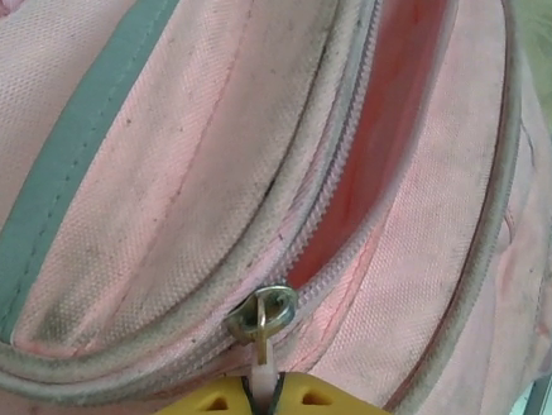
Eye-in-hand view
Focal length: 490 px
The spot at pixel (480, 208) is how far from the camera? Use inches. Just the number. 5.5
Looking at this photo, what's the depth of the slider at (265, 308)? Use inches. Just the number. 3.5
